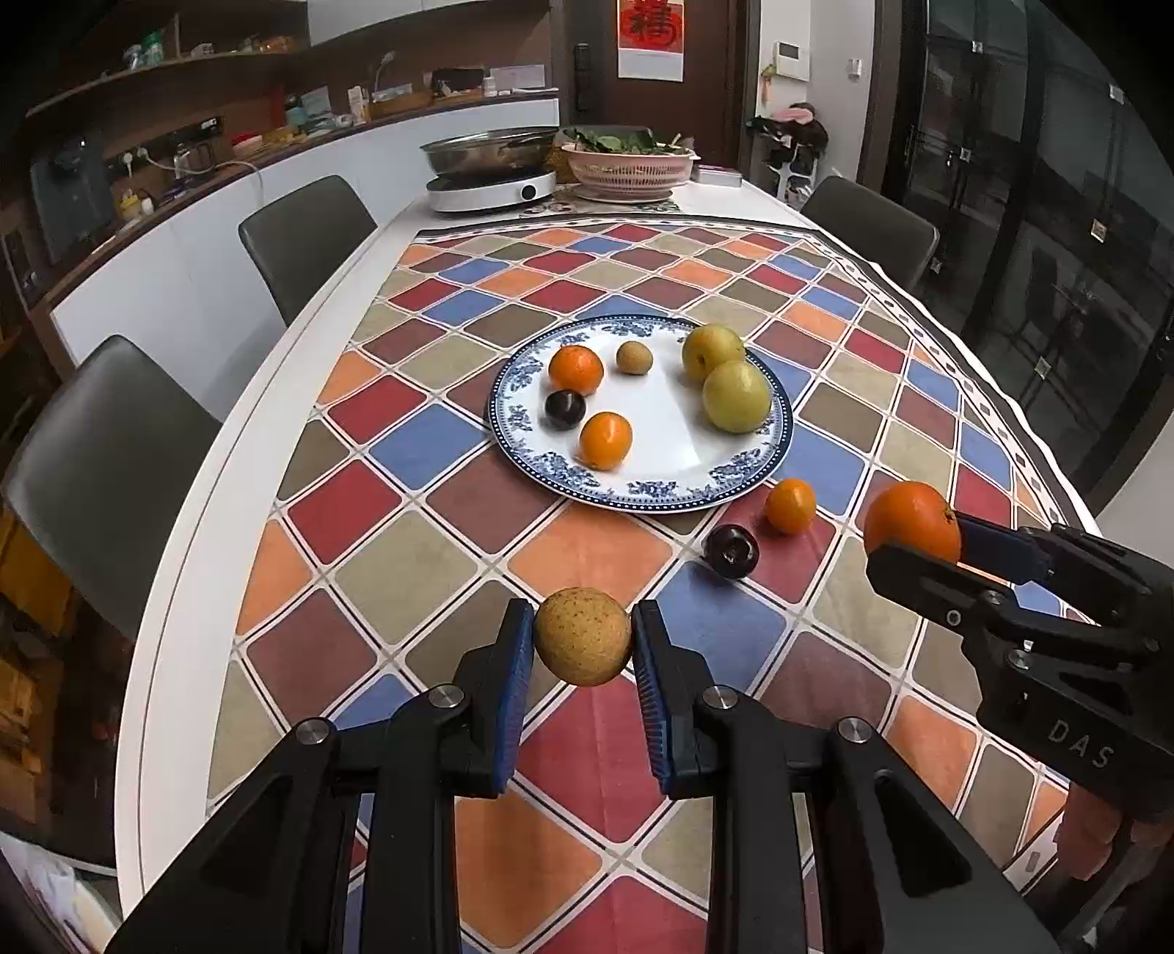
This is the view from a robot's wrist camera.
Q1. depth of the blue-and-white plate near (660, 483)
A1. It's roughly 266 millimeters from the lens.

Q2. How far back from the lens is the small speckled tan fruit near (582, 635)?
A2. 105 millimeters or so.

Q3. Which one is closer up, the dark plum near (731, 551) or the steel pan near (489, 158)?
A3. The dark plum is nearer.

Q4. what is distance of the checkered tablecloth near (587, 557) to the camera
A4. Close to 247 millimeters.

